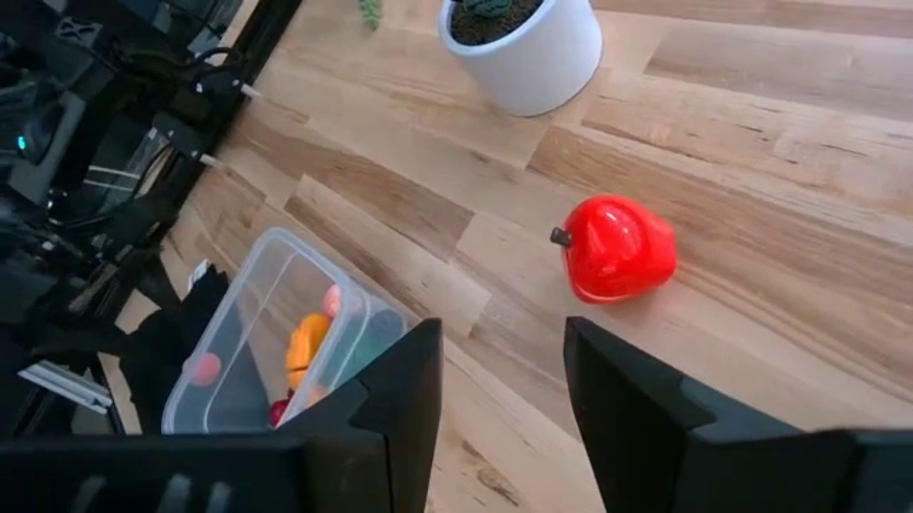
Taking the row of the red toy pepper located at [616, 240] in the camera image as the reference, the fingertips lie below it.
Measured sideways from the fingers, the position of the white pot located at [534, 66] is 0.03 m to the right.
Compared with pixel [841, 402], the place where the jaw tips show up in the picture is higher.
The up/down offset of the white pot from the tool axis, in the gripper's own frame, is 0.07 m up.
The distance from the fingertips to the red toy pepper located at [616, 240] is 0.14 m.
